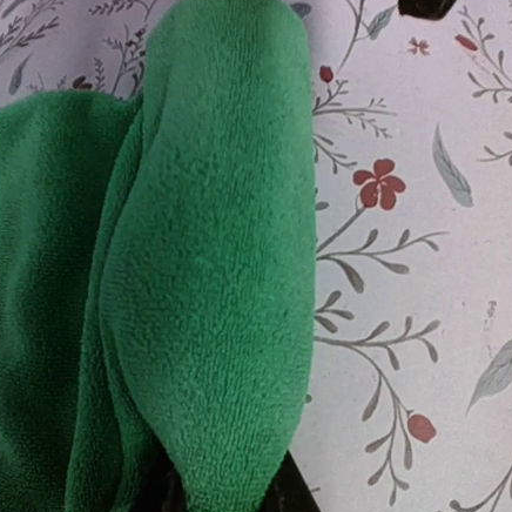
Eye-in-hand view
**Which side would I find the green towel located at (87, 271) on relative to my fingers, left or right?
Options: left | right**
left

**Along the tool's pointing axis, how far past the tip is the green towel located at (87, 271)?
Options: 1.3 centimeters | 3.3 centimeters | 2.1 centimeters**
3.3 centimeters

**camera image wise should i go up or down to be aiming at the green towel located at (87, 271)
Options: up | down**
up

